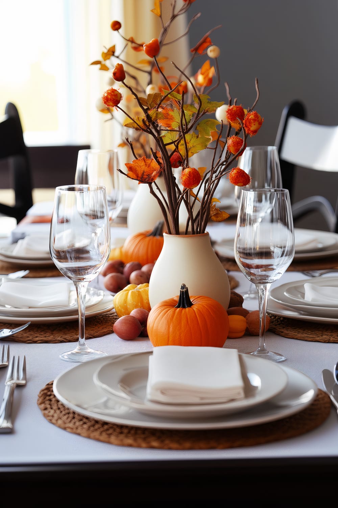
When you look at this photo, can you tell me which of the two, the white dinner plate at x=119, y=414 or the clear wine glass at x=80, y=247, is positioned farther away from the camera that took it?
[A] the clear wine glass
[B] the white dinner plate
[A]
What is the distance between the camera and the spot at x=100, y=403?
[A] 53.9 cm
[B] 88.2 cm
[B]
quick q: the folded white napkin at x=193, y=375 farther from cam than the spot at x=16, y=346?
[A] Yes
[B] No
[B]
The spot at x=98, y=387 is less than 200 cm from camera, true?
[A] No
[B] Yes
[B]
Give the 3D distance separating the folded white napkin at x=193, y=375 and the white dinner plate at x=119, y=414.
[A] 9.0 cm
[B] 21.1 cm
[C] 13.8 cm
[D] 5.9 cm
[A]
